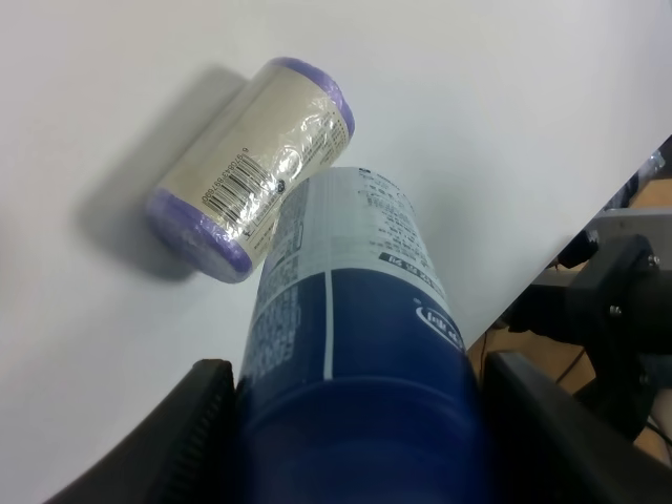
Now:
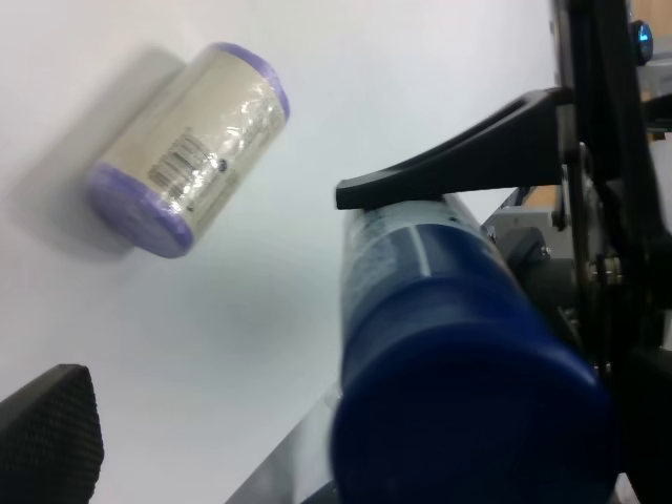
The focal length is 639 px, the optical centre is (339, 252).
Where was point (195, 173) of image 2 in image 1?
[252, 196]
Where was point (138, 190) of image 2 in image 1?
[192, 216]
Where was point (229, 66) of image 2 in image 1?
[288, 82]
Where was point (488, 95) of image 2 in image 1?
[583, 93]
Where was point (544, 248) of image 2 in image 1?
[651, 257]
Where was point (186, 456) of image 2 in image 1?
hidden
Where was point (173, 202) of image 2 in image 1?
[228, 227]
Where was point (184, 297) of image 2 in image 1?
[249, 321]
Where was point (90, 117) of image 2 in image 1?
[151, 140]
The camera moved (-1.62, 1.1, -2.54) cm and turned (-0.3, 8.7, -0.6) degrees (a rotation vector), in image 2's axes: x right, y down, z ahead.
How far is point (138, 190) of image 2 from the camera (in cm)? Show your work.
Same point in image 1: (192, 216)
Lens distortion: small
With the camera's turn undone = (192, 216) rotated by (0.3, -8.7, 0.6) degrees = (86, 209)
Shift in x = 86 − 138 = -52 px
Pixels from centre = 86 − 339 = -253 px
Depth = (focal length × move right − pixels from centre × move ahead) ÷ shift = (639 × (-1.62) − (-253) × (-2.54)) ÷ (-52) = (-1035.18 − 642.62) ÷ (-52) = -1677.8 ÷ (-52) = 32.3 cm
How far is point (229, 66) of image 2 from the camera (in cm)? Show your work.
Same point in image 1: (288, 82)
Lens distortion: small
With the camera's turn undone = (288, 82) rotated by (0.3, -8.7, 0.6) degrees = (190, 73)
Shift in x = 190 − 229 = -39 px
Pixels from centre = 190 − 339 = -149 px
Depth = (focal length × move right − pixels from centre × move ahead) ÷ shift = (639 × (-1.62) − (-149) × (-2.54)) ÷ (-39) = (-1035.18 − 378.46) ÷ (-39) = -1413.64 ÷ (-39) = 36.2 cm
